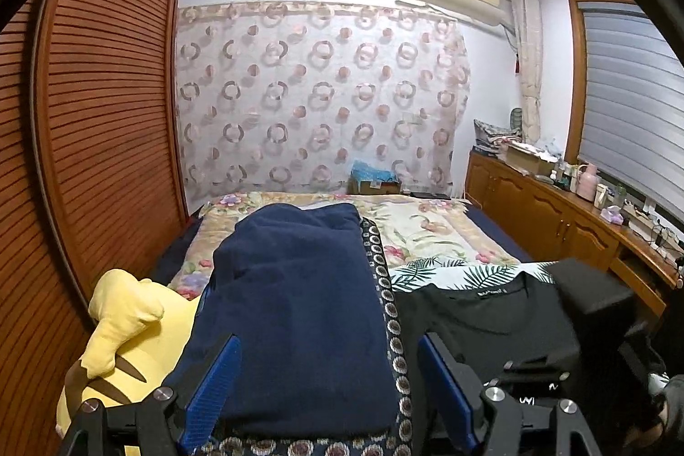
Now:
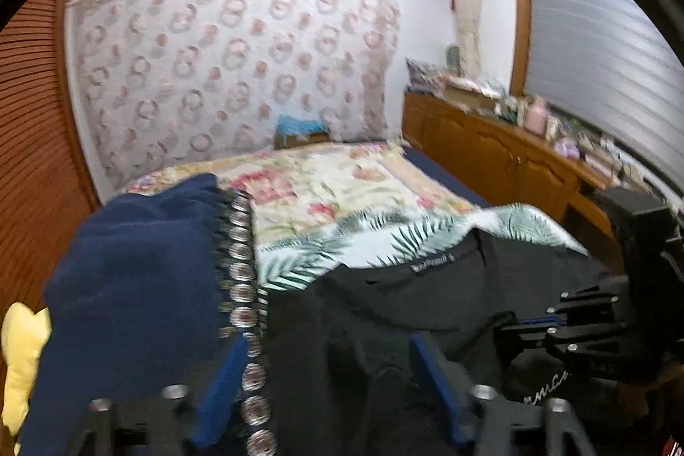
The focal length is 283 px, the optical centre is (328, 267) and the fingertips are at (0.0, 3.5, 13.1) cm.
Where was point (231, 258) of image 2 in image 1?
[375, 262]
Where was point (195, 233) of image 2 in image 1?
[359, 242]
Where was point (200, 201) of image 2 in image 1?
[353, 222]
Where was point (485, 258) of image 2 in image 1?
[528, 294]
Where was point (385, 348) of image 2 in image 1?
[459, 341]
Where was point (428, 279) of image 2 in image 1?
[488, 303]
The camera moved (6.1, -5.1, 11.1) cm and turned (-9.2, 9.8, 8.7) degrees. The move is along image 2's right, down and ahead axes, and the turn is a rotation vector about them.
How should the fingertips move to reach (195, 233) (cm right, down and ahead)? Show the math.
Same point in image 1: (359, 242)
Lens distortion: too large to triangulate
Depth ≈ 16.7 cm
Right of the camera ≈ -8.6 cm
Down from the camera ≈ -2.2 cm
From the fingertips = (right, down, depth) - fingertips = (-8.6, -2.2, 16.7) - (0.0, 3.5, 13.1) = (-8.6, -5.7, 3.6) cm
Between the fingers? no
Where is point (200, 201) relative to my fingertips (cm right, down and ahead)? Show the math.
Same point in image 1: (353, 222)
Lens distortion: too large to triangulate
Depth ≈ 19.7 cm
Right of the camera ≈ -9.8 cm
Down from the camera ≈ -5.0 cm
From the fingertips = (right, down, depth) - fingertips = (-9.8, -5.0, 19.7) - (0.0, 3.5, 13.1) = (-9.8, -8.5, 6.6) cm
Between the fingers? no
